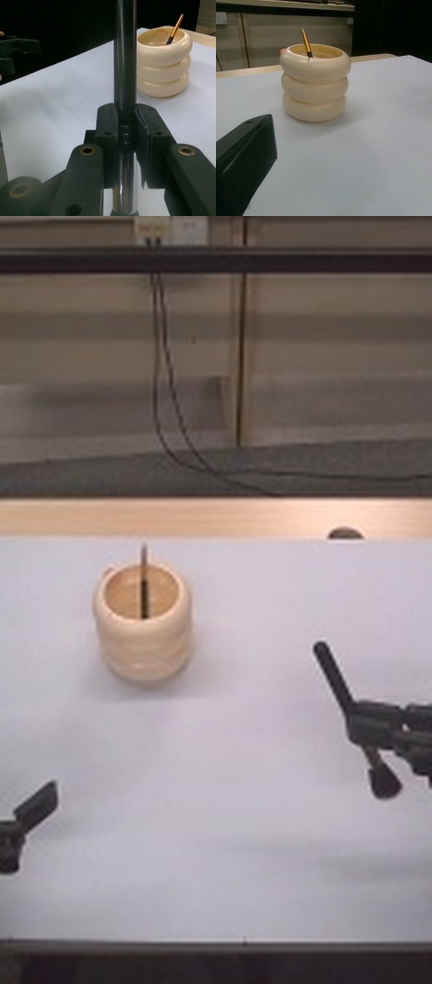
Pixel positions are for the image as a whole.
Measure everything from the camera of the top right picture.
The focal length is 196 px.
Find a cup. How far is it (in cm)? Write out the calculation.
Pixel: (314, 84)
Endpoints: (281, 83), (347, 83)
Size in the image = 347 - 281 = 66 px
Real size: about 9.7 cm
Distance = focal length * real size / size in the image = 196 * 9.7 / 66 = 28.8 cm
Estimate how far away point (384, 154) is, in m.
0.26
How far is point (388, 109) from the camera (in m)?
0.36
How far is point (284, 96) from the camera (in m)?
0.30
